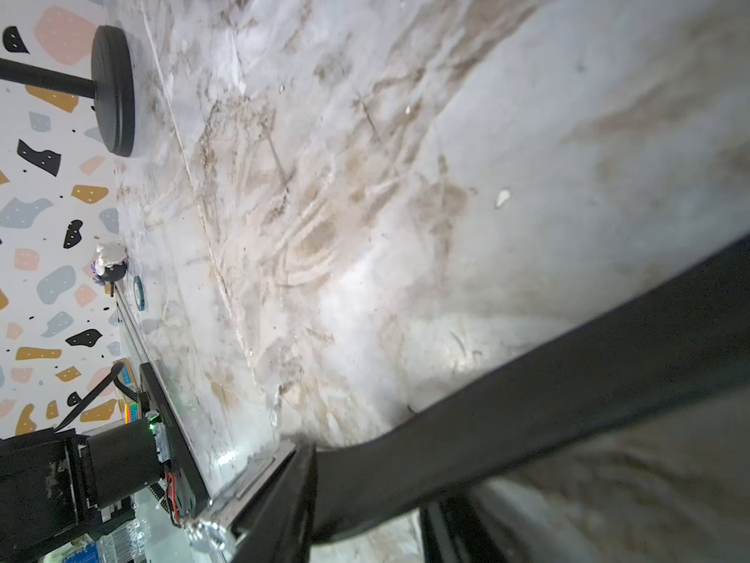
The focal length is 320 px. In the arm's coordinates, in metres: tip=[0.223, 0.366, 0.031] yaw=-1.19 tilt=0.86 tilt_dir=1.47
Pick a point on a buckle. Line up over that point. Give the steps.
Buckle: at (241, 487)
Where the gripper would land: (393, 445)
Offset right in the image ≈ -0.058 m
Offset up in the image ≈ -0.033 m
Image right, in the arm's axes = (cos(yaw), sin(yaw)) = (cos(-1.19), sin(-1.19)) = (0.372, -0.928)
Image up, in the arm's axes = (-sin(yaw), cos(yaw)) = (0.928, 0.372)
Move = offset right · image right + offset up · image up = -0.058 · (0.372, -0.928) + (-0.033) · (0.928, 0.372) = (-0.052, 0.042) m
Goal = tip + move = (0.223, 0.366) + (-0.052, 0.042) = (0.171, 0.408) m
Distance to move = √((-0.052)² + 0.042²) = 0.067 m
Lined up to begin with (within 0.02 m)? 0.067 ≥ 0.02, so no
